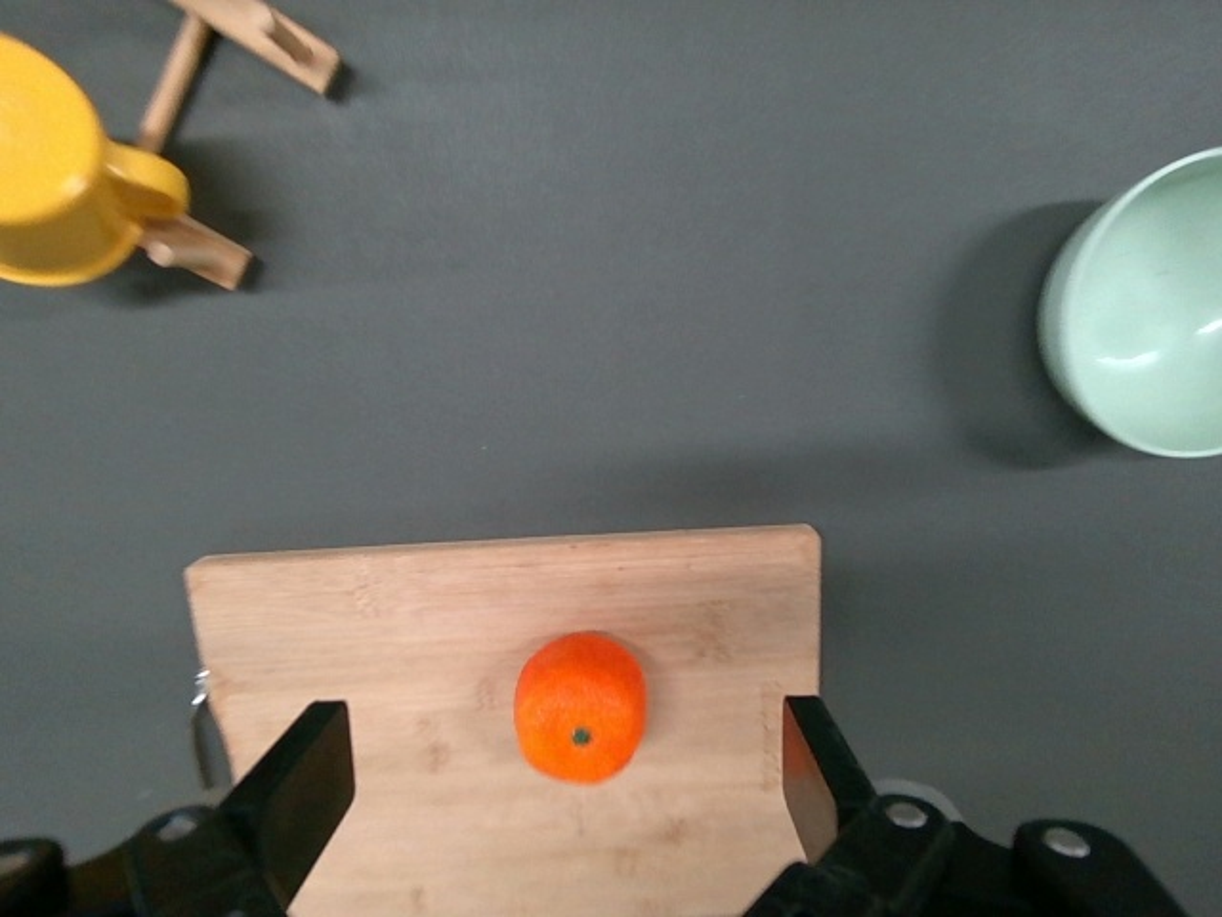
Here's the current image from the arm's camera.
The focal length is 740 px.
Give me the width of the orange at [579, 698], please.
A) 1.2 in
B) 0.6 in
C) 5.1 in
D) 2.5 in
D
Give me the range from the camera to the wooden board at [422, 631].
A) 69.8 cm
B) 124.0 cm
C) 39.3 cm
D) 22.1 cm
C
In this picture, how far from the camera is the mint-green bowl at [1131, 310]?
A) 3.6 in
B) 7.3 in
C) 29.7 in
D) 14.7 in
D
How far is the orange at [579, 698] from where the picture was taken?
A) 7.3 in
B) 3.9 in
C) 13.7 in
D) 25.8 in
C
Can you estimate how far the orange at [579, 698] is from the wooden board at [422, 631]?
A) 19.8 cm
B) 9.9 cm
B
